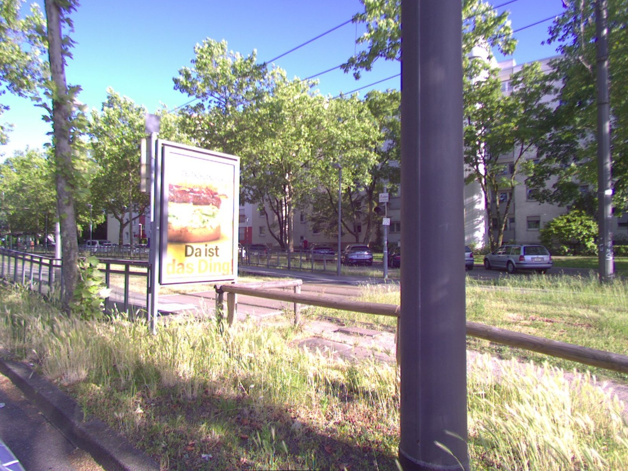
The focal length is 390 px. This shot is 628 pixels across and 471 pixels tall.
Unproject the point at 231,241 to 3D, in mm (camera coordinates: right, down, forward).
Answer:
(-1307, 89, 6101)

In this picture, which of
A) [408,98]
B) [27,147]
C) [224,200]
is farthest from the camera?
[27,147]

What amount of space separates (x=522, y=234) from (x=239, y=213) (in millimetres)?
39791

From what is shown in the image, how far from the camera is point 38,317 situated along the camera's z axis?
682cm

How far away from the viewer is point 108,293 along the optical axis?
5.38m

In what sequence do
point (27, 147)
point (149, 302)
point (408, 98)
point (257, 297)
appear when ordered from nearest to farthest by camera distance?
point (408, 98)
point (149, 302)
point (257, 297)
point (27, 147)

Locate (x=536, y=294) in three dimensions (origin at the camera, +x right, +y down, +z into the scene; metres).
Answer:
(5.46, 1.41, 10.01)

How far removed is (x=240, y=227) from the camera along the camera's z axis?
21.1 feet

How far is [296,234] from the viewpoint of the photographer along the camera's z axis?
52318 millimetres

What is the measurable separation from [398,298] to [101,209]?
5537 centimetres

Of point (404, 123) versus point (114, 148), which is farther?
point (114, 148)

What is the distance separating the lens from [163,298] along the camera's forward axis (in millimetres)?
9577

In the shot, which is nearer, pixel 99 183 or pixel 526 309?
pixel 526 309

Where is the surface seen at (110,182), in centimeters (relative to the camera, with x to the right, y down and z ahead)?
(-1885, -478, 3505)

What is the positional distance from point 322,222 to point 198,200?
40328 millimetres

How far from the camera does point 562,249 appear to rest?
1324 inches

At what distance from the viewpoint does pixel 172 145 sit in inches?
211

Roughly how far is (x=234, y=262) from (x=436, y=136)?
4.62m

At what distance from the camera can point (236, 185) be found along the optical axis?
6.23 metres

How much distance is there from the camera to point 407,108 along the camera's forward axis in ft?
6.82

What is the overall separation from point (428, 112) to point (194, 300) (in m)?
8.37

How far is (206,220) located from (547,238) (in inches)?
1403
